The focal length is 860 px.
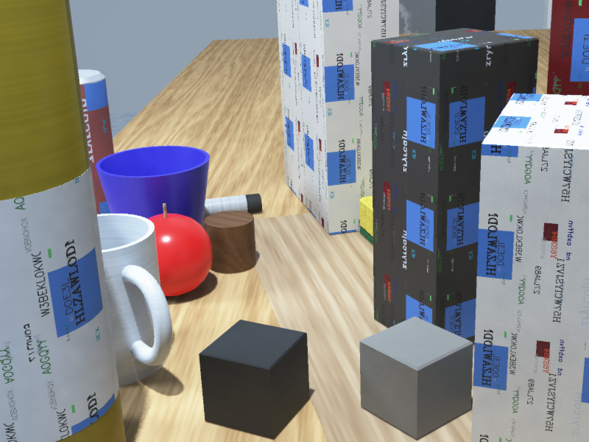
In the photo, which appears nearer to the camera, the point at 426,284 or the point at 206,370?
the point at 206,370

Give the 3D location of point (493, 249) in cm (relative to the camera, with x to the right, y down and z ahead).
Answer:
(8.3, 1.2, 35.8)

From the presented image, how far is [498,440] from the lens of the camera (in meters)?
0.388

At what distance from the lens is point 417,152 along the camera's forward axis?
48.9cm

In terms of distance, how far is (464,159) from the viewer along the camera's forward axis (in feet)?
1.586

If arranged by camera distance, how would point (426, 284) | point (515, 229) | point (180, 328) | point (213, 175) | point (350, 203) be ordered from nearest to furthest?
point (515, 229) < point (426, 284) < point (180, 328) < point (350, 203) < point (213, 175)

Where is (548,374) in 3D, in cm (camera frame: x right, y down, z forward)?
(11.0, 6.6, 36.8)

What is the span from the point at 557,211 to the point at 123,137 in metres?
0.794

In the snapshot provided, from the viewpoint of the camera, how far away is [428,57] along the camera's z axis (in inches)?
18.20

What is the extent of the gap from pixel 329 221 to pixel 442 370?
0.289 metres

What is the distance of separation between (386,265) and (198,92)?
825mm

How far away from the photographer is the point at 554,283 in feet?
1.160

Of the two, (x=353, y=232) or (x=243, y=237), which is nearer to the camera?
(x=243, y=237)

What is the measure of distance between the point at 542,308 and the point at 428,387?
0.315ft

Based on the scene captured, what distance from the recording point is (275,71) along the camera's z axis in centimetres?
145.1

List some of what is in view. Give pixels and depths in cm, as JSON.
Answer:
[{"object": "block", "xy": [255, 378], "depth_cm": 43.7}, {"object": "cup", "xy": [156, 188], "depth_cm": 64.4}, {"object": "box", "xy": [436, 165], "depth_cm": 47.6}]

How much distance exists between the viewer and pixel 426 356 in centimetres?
43.6

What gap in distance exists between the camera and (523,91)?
1.614 feet
